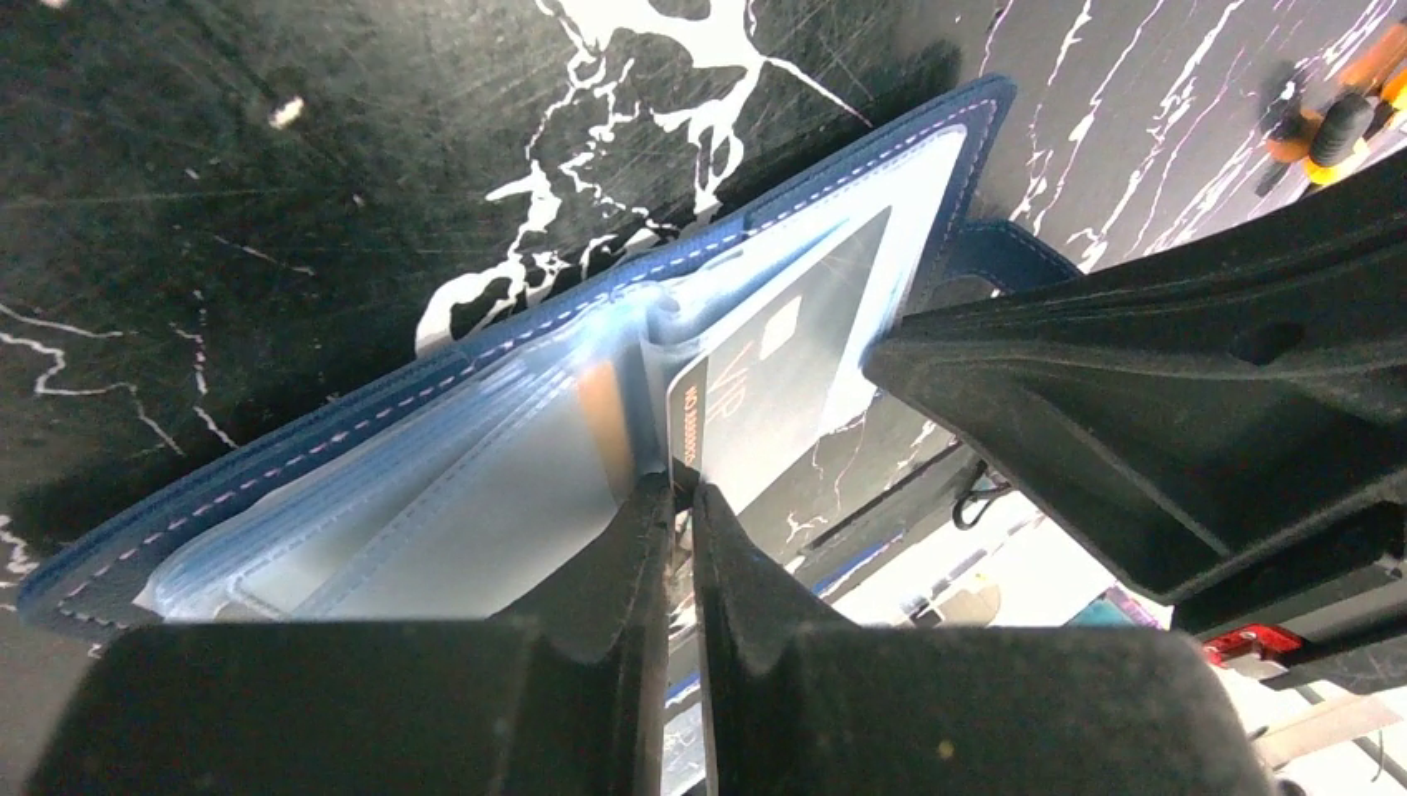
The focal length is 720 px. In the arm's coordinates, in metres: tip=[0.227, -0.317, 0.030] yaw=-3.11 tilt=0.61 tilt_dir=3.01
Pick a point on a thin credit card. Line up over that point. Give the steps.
Thin credit card: pixel (749, 393)
Where the gripper would land: (649, 452)
Error right in the picture ≈ 0.018 m
Error up in the picture ≈ 0.019 m
Picture right, in the arm's axes = (cos(yaw), sin(yaw)) = (cos(-3.11), sin(-3.11)) = (-1.000, -0.032)
Picture up, in the arm's axes = (-sin(yaw), cos(yaw)) = (0.032, -1.000)
Move = error right × picture right + error up × picture up = 0.018 × (-1.000, -0.032) + 0.019 × (0.032, -1.000) = (-0.017, -0.020) m
Target = tip + move = (0.227, -0.317) + (-0.017, -0.020) = (0.210, -0.337) m
Length of the move = √((-0.017)² + (-0.020)²) = 0.026 m
Lined up already (within 0.02 m)? 0.026 ≥ 0.02, so no
